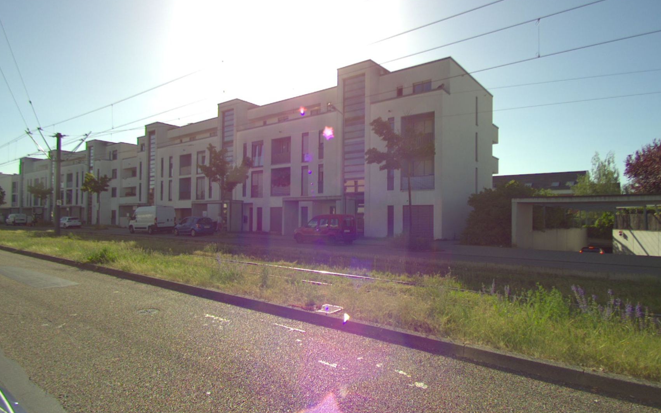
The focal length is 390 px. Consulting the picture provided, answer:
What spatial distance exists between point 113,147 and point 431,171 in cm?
5143

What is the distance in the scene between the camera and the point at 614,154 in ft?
170

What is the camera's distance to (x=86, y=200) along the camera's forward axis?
6009cm

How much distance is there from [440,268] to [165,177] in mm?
42258

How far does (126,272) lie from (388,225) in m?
21.5

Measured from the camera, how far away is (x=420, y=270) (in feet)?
36.7

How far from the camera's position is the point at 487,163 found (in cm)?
3439

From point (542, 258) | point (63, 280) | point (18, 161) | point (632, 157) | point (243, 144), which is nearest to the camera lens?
point (63, 280)

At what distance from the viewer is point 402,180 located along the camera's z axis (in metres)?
27.7

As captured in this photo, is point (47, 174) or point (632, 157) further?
point (47, 174)

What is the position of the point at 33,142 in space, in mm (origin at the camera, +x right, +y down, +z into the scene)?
(-20563, -4293, 25768)

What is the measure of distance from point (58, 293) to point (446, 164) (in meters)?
23.8

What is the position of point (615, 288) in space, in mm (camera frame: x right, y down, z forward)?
(6187, 1731, 8732)

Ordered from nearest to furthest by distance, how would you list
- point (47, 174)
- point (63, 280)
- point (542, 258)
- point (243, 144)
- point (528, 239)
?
point (63, 280) < point (542, 258) < point (528, 239) < point (243, 144) < point (47, 174)

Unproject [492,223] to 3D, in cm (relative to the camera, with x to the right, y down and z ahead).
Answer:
(914, 91, 2242)

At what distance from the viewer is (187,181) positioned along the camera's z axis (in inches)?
1796

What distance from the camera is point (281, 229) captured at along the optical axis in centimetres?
3469

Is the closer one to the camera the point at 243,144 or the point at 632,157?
the point at 632,157

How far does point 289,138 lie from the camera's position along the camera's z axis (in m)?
34.4

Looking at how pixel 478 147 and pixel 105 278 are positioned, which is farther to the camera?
pixel 478 147

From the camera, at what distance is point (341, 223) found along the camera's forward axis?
70.0ft

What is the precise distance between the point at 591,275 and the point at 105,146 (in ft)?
218

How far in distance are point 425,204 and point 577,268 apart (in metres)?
14.3
